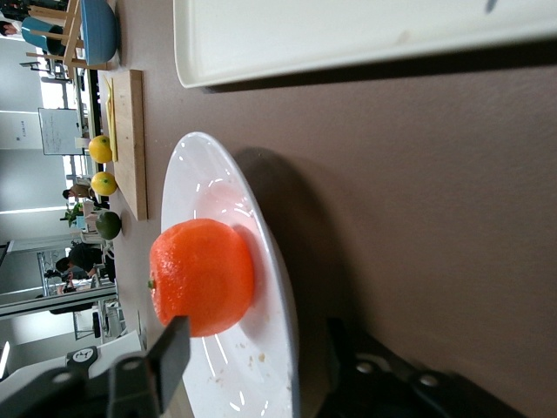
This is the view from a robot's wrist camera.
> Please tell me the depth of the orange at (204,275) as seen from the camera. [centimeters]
18.5 centimeters, roughly.
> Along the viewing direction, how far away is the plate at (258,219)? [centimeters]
Close to 13.6 centimeters.
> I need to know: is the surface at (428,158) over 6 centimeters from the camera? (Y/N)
Y
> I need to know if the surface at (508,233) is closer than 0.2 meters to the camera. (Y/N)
Y
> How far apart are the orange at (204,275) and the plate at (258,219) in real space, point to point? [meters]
It's about 0.067 meters.
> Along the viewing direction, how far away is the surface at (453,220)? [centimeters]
Estimated at 10.0 centimeters.
